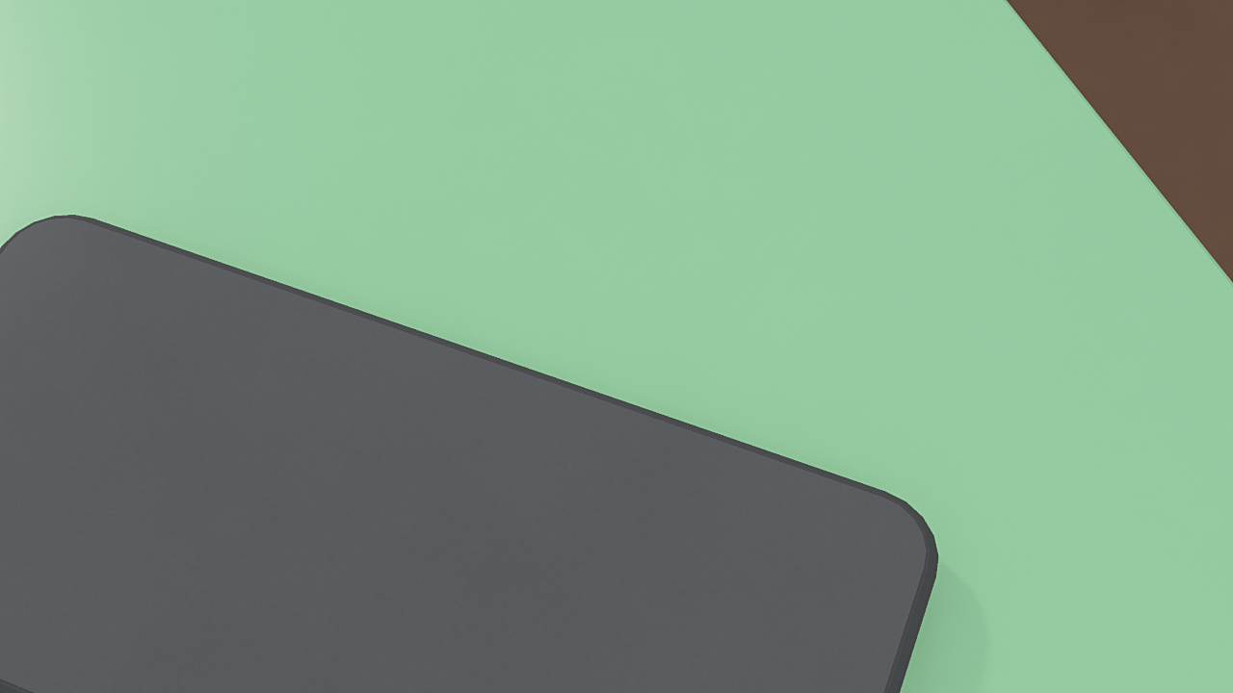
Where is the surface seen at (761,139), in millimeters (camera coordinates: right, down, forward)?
(24, -35, 266)

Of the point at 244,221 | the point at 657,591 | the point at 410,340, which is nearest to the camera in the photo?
the point at 657,591

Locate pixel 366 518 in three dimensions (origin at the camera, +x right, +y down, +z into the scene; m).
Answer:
(-0.034, 0.024, 0.217)

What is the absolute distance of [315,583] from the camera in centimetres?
21.1

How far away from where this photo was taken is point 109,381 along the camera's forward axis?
0.751ft

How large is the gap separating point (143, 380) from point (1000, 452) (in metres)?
0.126

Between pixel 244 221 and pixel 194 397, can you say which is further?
pixel 244 221

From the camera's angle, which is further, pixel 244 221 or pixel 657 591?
pixel 244 221

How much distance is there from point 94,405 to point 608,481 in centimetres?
7.5

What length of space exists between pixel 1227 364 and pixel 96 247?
17.5 centimetres

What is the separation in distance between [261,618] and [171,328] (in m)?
0.050

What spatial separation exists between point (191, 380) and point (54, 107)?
7.0 centimetres

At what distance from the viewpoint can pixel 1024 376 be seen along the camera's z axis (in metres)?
0.240

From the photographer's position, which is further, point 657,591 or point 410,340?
point 410,340

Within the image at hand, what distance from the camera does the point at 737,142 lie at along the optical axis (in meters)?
0.265

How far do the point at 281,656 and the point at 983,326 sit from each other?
4.60 inches

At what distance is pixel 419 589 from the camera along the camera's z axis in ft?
0.692

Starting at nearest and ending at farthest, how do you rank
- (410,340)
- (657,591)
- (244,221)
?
(657,591) < (410,340) < (244,221)

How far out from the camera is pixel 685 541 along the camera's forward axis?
0.215m

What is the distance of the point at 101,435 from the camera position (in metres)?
0.224

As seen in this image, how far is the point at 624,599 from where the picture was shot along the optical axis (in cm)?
21.0

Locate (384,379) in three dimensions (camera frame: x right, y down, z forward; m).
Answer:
(-0.034, 0.005, 0.229)

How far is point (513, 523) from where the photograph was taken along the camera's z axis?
21.7 cm
